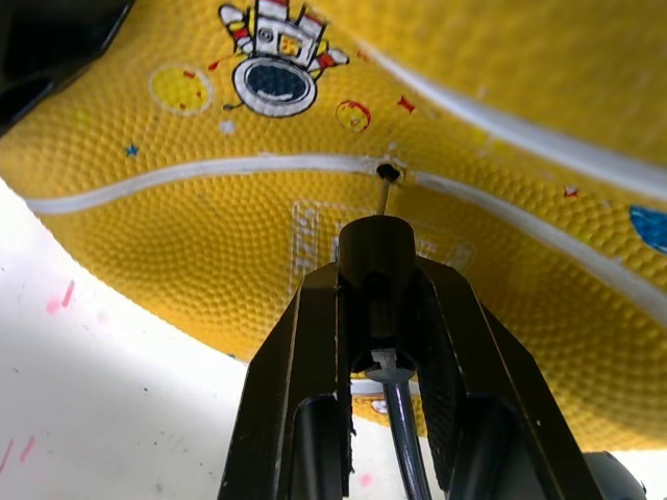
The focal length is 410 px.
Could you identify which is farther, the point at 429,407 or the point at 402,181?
the point at 402,181

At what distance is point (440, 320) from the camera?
7.2cm

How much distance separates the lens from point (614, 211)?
78 mm

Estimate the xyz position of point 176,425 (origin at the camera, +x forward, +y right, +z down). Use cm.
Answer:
(20.4, -7.8, 9.1)

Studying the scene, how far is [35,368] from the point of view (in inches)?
8.64

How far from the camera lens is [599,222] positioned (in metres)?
0.081

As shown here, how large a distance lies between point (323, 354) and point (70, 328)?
0.203 meters

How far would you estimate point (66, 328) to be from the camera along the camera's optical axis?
0.704 ft

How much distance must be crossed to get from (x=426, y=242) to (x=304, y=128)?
4.1cm

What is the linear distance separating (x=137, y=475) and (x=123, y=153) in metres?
0.186

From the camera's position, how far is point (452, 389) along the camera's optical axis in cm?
6.3

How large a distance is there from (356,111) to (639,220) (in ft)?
0.200

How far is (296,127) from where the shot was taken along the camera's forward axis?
0.100 metres

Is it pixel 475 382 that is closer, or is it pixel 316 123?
pixel 475 382

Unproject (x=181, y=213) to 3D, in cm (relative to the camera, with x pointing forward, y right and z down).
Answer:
(11.3, -4.1, -0.9)

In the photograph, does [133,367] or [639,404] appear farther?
[133,367]

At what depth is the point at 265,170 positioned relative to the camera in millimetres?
107

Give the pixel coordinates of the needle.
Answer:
[385, 192]
